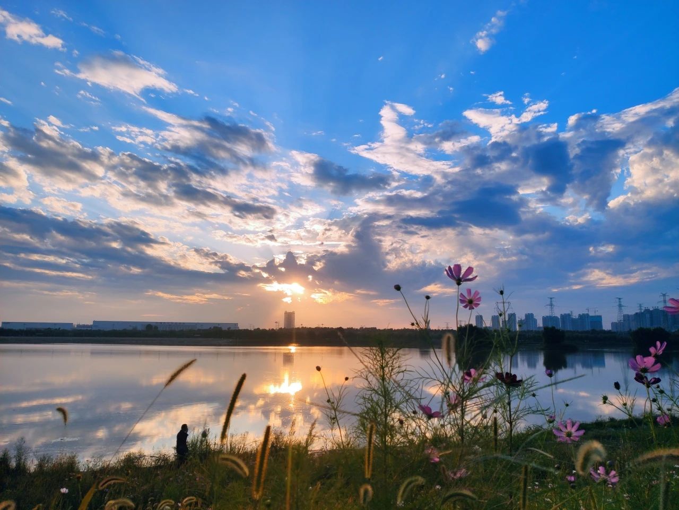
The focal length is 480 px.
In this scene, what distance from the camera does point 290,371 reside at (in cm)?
2897

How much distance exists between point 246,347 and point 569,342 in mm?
41726

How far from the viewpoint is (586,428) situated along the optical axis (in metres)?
11.3

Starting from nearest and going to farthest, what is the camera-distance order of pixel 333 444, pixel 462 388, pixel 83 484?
pixel 462 388, pixel 333 444, pixel 83 484

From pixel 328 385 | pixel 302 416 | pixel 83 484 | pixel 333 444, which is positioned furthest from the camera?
pixel 328 385

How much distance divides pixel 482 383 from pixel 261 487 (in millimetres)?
1849

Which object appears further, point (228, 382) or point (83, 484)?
point (228, 382)

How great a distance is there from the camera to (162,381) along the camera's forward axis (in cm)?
2308

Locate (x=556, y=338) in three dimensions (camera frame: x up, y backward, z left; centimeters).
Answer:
(-876, -5066, -2293)

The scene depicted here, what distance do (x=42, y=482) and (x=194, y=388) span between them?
14.8 m

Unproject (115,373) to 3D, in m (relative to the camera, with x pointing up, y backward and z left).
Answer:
(-6.54, -26.45, 12.35)

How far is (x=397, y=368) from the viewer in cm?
289

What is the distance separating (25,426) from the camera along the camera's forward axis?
12891mm

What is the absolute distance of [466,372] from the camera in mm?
2516

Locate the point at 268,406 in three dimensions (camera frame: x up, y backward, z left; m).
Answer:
(-5.04, -15.98, 2.36)

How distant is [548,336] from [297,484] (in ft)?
179

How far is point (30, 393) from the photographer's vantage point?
18953 millimetres

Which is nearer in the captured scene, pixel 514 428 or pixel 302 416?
pixel 514 428

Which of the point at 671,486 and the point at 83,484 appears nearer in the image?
the point at 671,486

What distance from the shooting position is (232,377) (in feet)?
83.2

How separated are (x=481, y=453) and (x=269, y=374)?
26.0m

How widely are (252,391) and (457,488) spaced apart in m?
19.3

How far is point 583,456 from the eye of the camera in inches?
41.1
